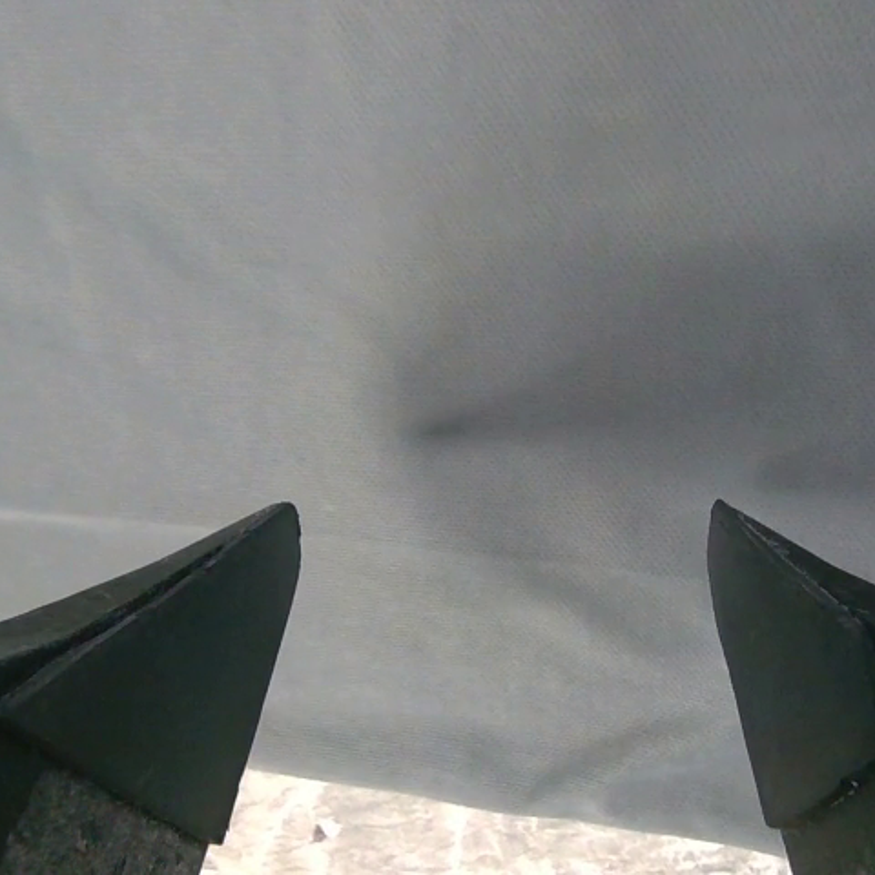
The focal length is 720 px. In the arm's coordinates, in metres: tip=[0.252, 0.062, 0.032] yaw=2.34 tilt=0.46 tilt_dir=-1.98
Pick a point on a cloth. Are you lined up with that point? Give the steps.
Cloth: at (500, 283)
Where the gripper would land: (522, 467)
Error right in the picture ~ -0.004 m
Error up in the picture ~ 0.043 m
Picture right, in the arm's axes = (cos(yaw), sin(yaw)) = (cos(2.34), sin(2.34)) = (-0.696, 0.718)
Picture up, in the arm's axes = (-sin(yaw), cos(yaw)) = (-0.718, -0.696)
Move = error right * picture right + error up * picture up = -0.004 * (-0.696, 0.718) + 0.043 * (-0.718, -0.696) = (-0.028, -0.033) m
New position = tip + move = (0.252, 0.062) + (-0.028, -0.033) = (0.224, 0.029) m
Length of the move = sqrt((-0.028)**2 + (-0.033)**2) = 0.043 m
Lined up (within 0.02 m)? 0.043 >= 0.02, so no
